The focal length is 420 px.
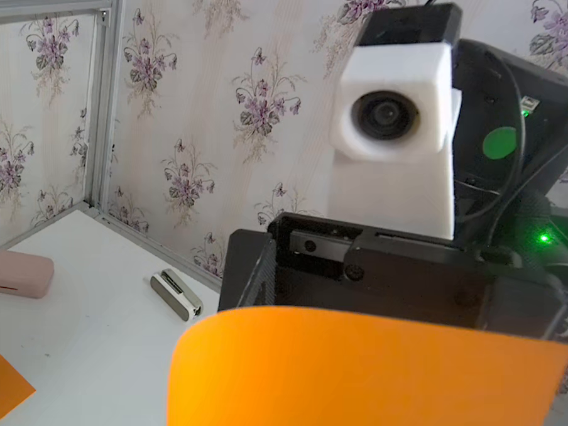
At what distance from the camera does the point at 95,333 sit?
1.972ft

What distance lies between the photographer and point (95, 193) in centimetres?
90.0

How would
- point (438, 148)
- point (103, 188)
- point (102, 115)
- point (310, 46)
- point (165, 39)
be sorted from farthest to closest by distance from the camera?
point (103, 188), point (102, 115), point (165, 39), point (310, 46), point (438, 148)

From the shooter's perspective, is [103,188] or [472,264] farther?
[103,188]

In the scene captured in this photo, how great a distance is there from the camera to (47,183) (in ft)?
2.503

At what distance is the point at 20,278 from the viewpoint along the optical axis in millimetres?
595

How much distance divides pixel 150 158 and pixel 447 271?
75.7cm

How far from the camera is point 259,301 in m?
0.184

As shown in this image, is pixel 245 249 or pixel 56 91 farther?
pixel 56 91

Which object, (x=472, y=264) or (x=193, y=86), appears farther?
(x=193, y=86)

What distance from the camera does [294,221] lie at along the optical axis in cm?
21.0

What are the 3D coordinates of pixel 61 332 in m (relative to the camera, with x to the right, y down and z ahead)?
(-0.337, 0.171, 0.577)

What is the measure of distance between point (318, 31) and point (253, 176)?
24.2 cm

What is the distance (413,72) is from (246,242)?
0.087 m

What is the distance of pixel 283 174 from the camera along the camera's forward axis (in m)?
0.777

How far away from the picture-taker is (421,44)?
15.8 cm

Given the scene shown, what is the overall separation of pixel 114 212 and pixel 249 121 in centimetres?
40.1

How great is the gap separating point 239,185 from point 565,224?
1.951 feet

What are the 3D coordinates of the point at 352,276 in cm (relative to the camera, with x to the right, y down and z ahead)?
(2.7, 2.6, 19.8)

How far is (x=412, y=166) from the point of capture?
0.582ft

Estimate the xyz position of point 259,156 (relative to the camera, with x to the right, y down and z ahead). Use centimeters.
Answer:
(-5.0, -9.4, 77.8)

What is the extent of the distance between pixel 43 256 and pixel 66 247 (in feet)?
0.256

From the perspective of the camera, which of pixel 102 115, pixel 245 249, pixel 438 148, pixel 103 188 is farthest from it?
pixel 103 188
